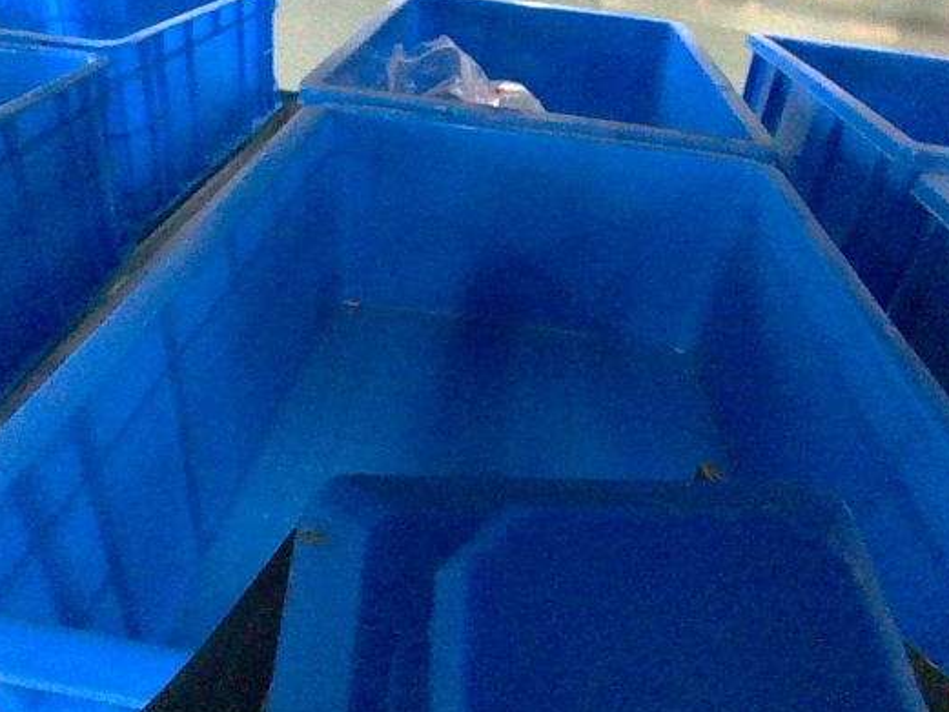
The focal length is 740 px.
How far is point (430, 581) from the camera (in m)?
0.066
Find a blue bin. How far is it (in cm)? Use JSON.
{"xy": [649, 102], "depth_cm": 90.9}
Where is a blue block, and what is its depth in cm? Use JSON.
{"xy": [295, 379], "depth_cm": 50.4}
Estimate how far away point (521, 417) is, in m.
0.506
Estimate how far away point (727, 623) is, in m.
0.061
